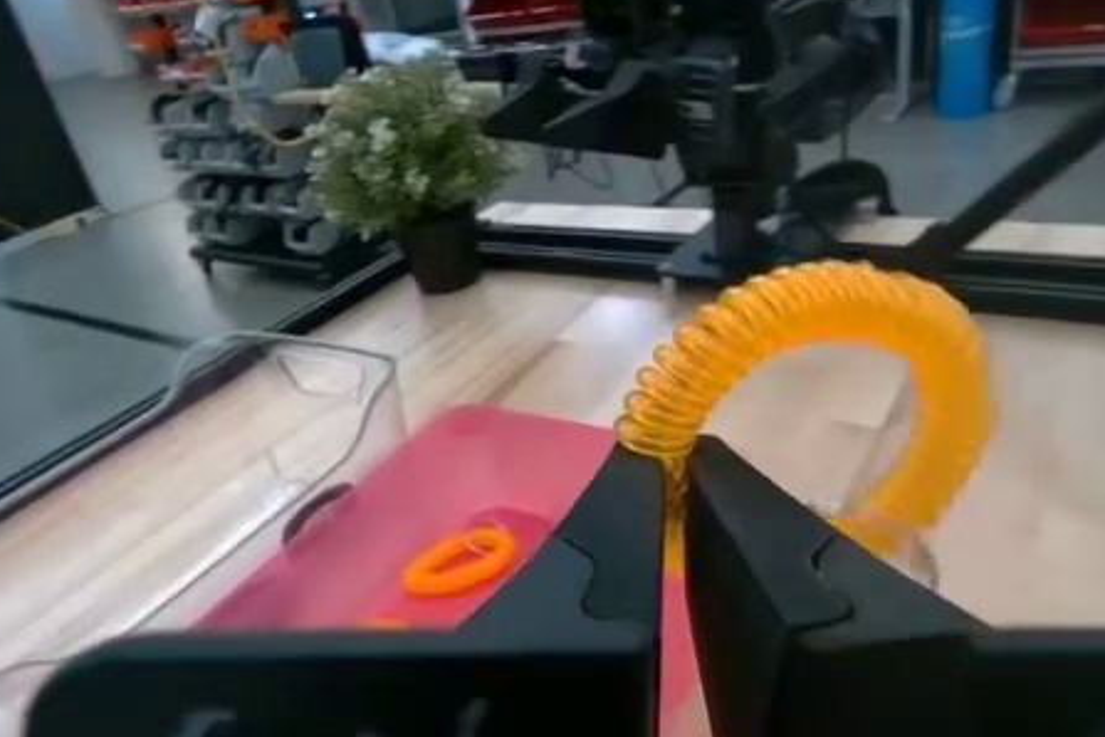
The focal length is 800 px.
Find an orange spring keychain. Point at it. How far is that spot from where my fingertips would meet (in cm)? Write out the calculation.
Where the fingertips would meet: pixel (674, 479), depth ≈ 11.0 cm
Orange spring keychain: pixel (436, 577), depth ≈ 43.1 cm
Forward = object depth - fingertip depth = 43.1 - 11.0 = 32.1 cm
Right of the fingertips ≈ -9.8 cm
Down from the fingertips ≈ 10.9 cm
Distance = sqrt(forward^2 + right^2 + down^2) = sqrt(32.1^2 + (-9.8)^2 + 10.9^2) = 35.3 cm
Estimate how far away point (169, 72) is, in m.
3.454
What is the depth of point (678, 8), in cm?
53.2
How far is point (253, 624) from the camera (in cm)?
36.5
